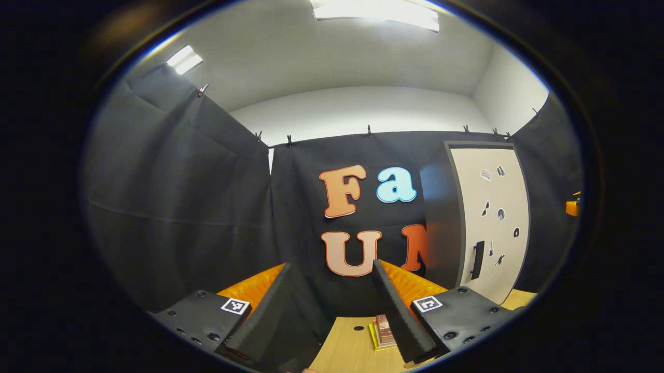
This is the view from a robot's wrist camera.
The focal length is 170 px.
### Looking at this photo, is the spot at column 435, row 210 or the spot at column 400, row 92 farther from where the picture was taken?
The spot at column 400, row 92

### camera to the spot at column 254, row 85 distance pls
Approximately 5.4ft

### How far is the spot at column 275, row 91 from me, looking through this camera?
Approximately 6.2ft

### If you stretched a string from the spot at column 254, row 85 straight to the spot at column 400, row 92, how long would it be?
Approximately 6.4ft

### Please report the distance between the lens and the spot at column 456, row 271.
Approximately 1.1ft

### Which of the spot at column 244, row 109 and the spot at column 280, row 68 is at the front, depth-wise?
The spot at column 280, row 68

